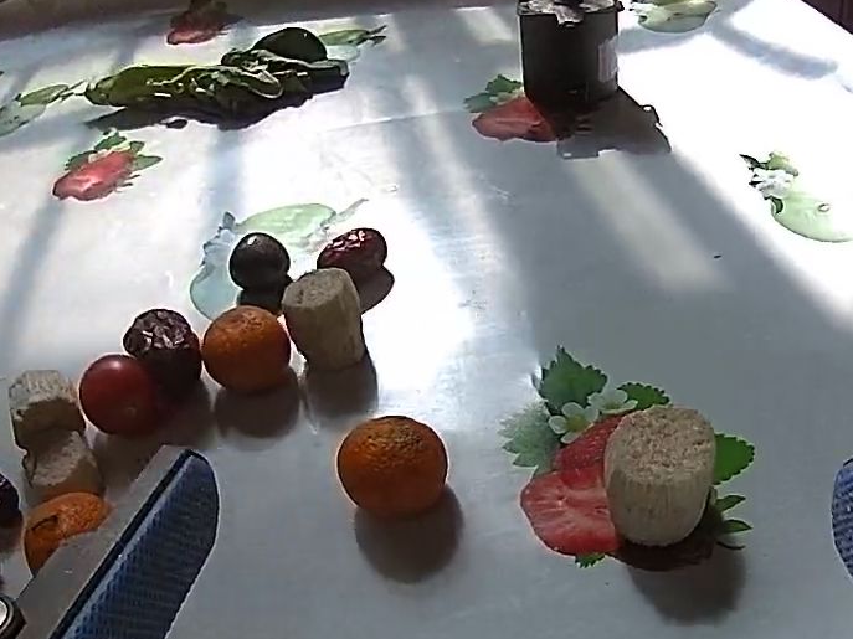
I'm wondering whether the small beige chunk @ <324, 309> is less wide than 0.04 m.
yes

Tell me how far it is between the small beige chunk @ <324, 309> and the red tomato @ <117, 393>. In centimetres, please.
8.3 cm

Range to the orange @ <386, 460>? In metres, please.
The depth is 0.209 m.

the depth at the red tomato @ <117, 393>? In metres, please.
Roughly 0.238 m.

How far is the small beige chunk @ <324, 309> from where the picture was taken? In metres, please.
Approximately 0.261 m.

